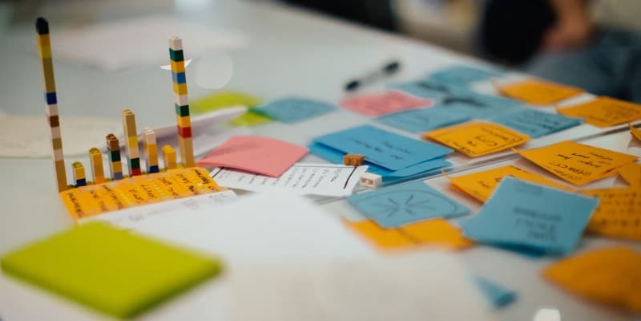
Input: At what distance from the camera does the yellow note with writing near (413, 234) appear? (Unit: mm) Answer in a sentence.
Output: The estimated depth of the yellow note with writing near (413, 234) from the camera is 587 millimeters.
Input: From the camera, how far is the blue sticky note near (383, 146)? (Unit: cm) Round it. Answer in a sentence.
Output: From the lens, the blue sticky note near (383, 146) is about 72 centimeters away.
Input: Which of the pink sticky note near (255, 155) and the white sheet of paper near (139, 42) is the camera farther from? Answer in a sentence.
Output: From the camera's viewpoint, the farther of the pink sticky note near (255, 155) and the white sheet of paper near (139, 42) is the white sheet of paper.
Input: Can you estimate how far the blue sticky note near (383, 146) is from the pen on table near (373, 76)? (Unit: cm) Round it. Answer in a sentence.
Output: The direct distance between the pen on table near (373, 76) and the blue sticky note near (383, 146) works out to 20 centimeters.
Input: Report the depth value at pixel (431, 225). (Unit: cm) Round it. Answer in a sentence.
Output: Along the camera's viewing axis, pixel (431, 225) is 60 centimeters out.
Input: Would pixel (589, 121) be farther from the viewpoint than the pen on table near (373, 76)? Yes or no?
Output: no
